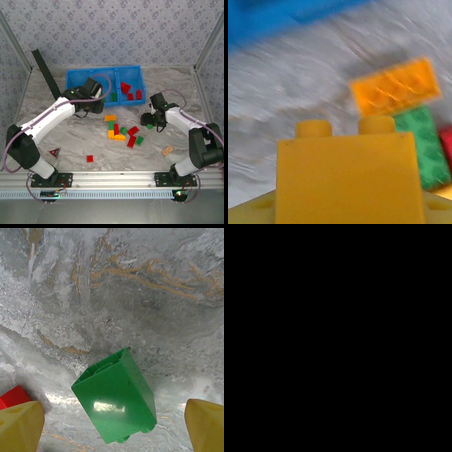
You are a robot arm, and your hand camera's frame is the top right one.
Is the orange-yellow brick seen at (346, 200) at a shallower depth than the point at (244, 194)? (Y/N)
Y
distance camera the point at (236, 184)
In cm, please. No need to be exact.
26
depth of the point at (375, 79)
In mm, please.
242
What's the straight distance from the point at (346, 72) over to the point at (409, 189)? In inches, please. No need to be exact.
8
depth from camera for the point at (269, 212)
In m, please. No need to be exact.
0.08
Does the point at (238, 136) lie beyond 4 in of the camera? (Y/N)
Y
